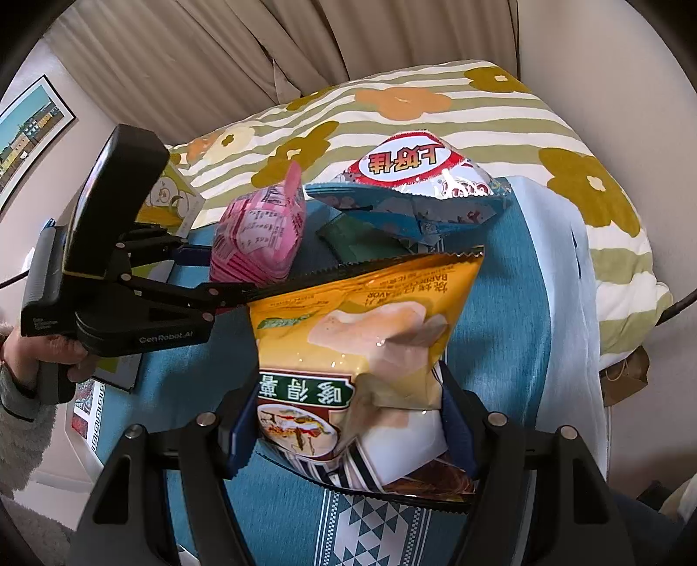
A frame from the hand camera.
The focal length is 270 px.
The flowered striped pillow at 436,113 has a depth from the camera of 57.4 cm.
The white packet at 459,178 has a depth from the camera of 11.6 cm.
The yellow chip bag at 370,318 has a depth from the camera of 7.6 cm.
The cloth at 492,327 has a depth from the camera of 14.9 cm.
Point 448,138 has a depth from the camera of 51.2 cm.
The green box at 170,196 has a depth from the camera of 28.5 cm.
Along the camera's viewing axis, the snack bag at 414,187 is 12.7 cm out.
